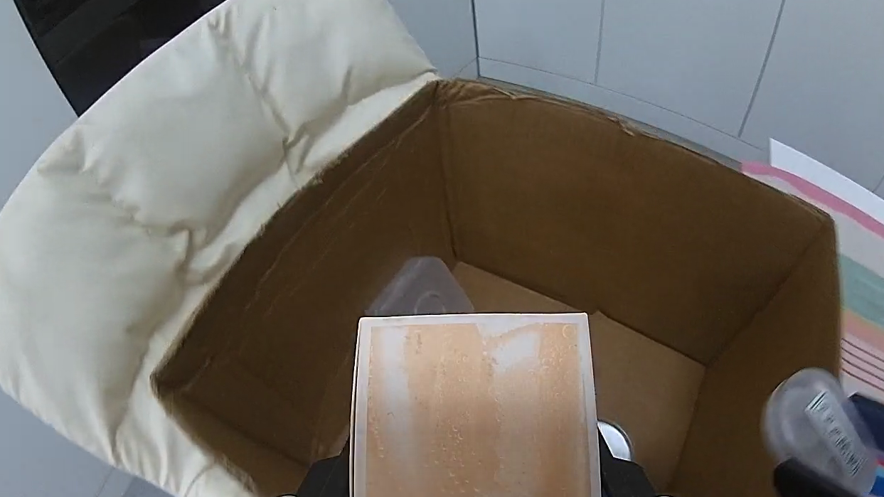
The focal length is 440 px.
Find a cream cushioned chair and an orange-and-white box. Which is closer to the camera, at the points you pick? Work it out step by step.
Cream cushioned chair: pixel (178, 188), depth ≈ 29.2 cm
Orange-and-white box: pixel (476, 430), depth ≈ 8.5 cm
Depths: 8.5 < 29.2
Closer to the camera: orange-and-white box
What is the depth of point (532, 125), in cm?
28.4
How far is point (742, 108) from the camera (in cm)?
97.4
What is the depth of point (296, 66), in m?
0.34
